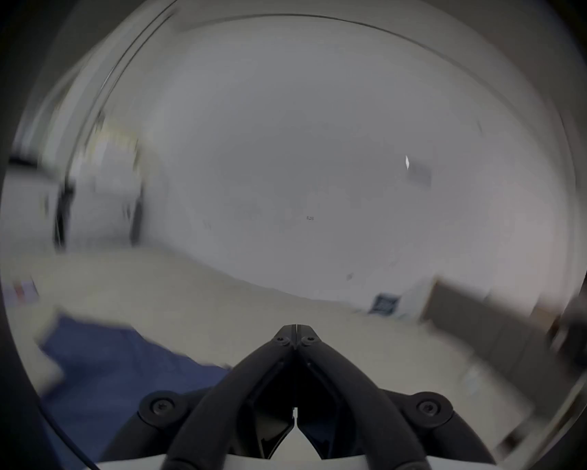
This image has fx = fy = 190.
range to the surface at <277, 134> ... 47 inches
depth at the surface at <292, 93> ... 46 inches
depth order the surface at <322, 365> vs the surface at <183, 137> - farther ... the surface at <183, 137>
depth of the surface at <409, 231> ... 46 inches
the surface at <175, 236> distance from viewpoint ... 47 inches
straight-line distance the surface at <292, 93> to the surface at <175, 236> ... 52 inches
